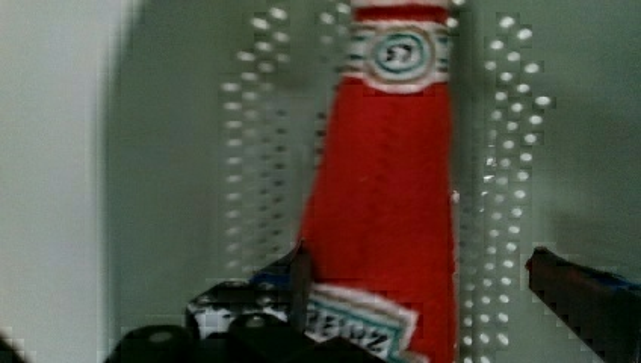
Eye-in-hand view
<question>From where this photo was taken, how far away is pixel (265,20) (cm)? Roughly is fine.</question>
<answer>19 cm</answer>
<question>is pixel (402,108) behind pixel (284,338) depth-wise</question>
<answer>Yes</answer>
<question>Looking at this photo, what's the depth of pixel (564,86) (cm)? Roughly is fine.</question>
<answer>18 cm</answer>
<question>Depth to pixel (535,271), please. Answer in cm. Roughly is fine.</question>
<answer>16 cm</answer>
<question>Please estimate how far pixel (535,271) lies from pixel (284,338). Answer in cm. Roughly is fine.</question>
<answer>10 cm</answer>
